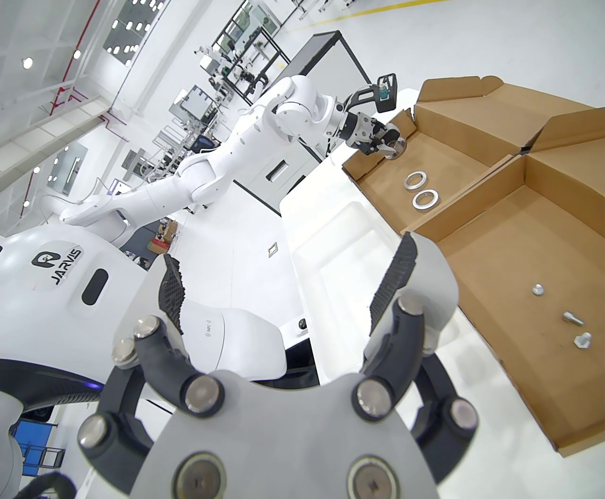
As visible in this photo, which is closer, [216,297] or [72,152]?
[216,297]

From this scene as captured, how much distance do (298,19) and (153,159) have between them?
4366 mm

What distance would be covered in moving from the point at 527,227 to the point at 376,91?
0.35m

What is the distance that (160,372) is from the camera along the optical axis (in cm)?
6.1

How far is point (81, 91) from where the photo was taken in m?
4.84

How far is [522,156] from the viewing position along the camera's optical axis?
310mm

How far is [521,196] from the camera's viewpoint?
0.34 m

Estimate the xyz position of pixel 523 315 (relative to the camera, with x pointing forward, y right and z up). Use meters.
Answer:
(0.273, 0.319, -0.098)

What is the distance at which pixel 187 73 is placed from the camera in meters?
4.73

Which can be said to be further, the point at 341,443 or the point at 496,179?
the point at 496,179

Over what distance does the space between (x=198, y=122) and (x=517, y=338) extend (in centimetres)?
564.2

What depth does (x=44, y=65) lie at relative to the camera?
375.7 cm

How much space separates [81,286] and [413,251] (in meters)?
0.45

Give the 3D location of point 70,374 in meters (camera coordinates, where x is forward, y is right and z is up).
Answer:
(0.305, -0.303, -0.187)

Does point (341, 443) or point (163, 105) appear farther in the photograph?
point (163, 105)

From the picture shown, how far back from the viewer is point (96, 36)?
13.832 feet

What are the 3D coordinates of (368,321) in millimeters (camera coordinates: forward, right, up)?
(435, 159, -155)

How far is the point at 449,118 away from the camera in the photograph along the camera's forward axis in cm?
44.4

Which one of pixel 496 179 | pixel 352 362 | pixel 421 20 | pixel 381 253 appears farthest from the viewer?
pixel 421 20

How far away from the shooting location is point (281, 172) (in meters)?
1.09

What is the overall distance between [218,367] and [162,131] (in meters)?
6.03

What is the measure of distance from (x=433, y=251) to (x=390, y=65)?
118.05 inches

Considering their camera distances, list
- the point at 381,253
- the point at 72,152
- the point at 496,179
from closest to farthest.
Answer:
the point at 496,179 → the point at 381,253 → the point at 72,152
